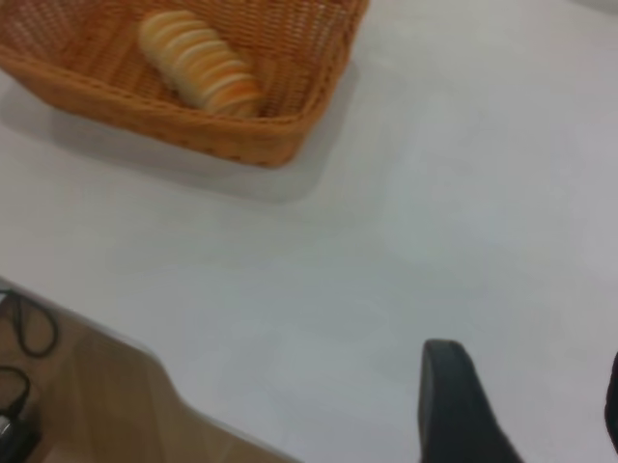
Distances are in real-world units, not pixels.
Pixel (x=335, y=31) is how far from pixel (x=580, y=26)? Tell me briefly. It's about 12.0 inches.
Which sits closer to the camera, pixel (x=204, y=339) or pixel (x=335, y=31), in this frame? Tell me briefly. Pixel (x=204, y=339), I think.
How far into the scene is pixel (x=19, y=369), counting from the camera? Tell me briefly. Maybe 51.0 inches.
